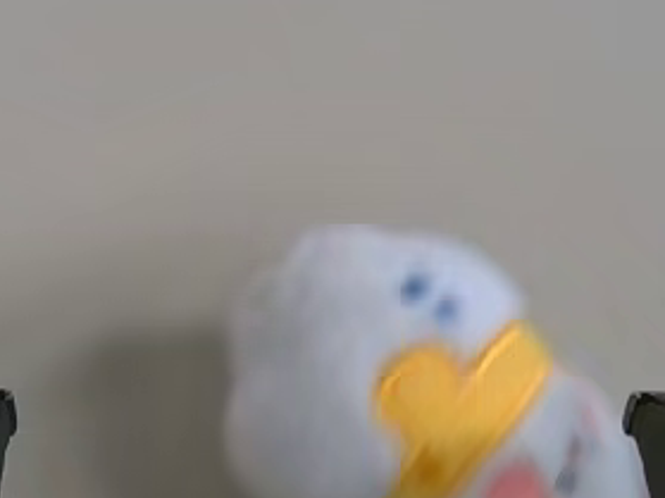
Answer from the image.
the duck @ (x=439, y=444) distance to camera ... 123 millimeters
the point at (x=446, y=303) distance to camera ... 135 millimeters
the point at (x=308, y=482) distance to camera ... 124 millimeters
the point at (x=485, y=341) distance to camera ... 132 millimeters
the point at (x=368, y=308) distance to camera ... 133 millimeters
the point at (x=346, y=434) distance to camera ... 123 millimeters
